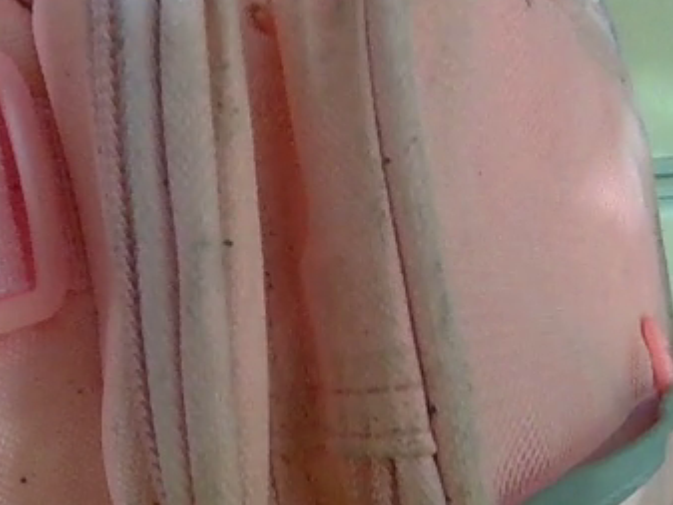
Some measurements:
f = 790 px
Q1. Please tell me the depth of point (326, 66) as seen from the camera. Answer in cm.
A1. Approximately 10.1cm.

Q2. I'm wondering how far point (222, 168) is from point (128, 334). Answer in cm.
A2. Approximately 1.9cm.

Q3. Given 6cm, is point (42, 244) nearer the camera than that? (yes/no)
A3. No.

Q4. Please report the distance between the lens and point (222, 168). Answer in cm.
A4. Approximately 7.9cm.

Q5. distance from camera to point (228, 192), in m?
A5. Approximately 0.079m.

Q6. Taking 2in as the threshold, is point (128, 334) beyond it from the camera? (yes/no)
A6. Yes.

